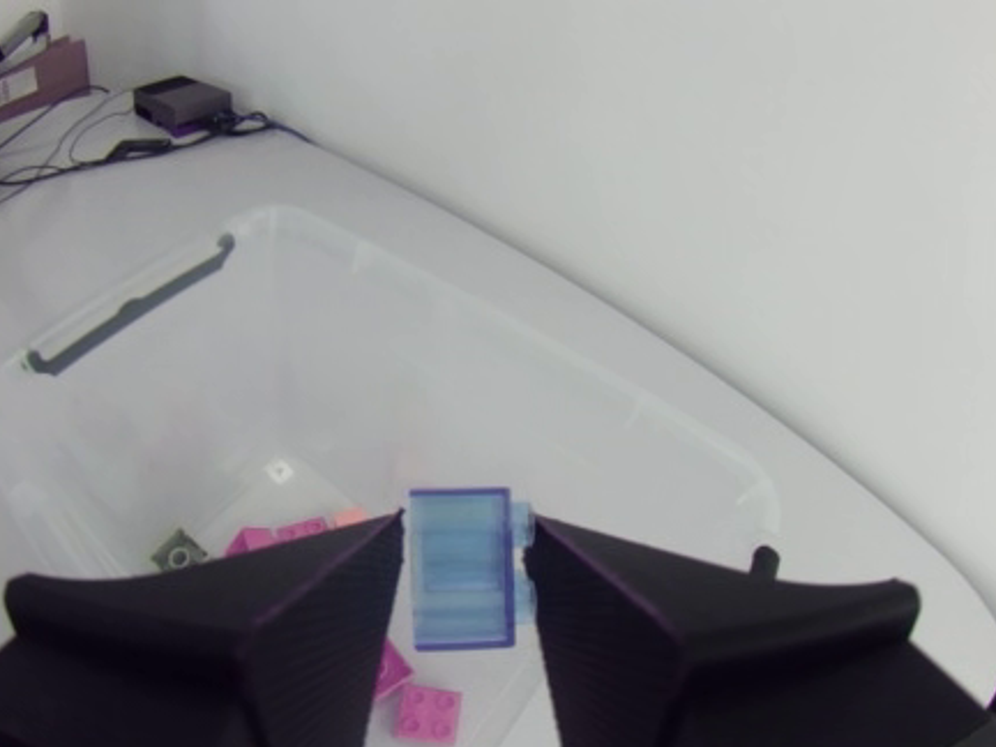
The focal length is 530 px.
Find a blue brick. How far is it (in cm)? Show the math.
Position in the image: (462, 568)
Endpoints: (412, 570), (512, 567)
Size in the image = sqrt((512 - 412)^2 + (570 - 567)^2) = 100 px
Actual size: about 2.0 cm
Depth = focal length * actual size / size in the image = 530 * 2.0 / 100 = 10.6 cm
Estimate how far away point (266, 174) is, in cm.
64.7
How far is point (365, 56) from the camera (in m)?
0.592
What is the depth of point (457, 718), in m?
0.245
